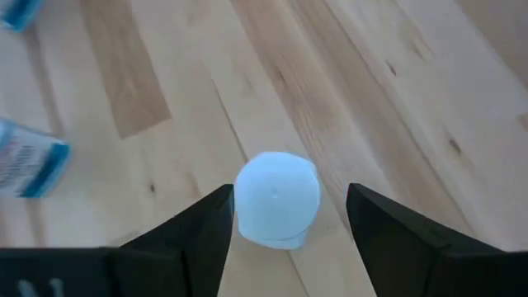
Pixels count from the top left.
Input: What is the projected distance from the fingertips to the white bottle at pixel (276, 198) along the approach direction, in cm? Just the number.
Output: 0.6
